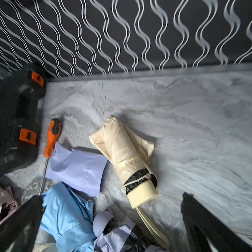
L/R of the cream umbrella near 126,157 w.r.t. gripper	Right
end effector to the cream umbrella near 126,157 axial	14.8 centimetres
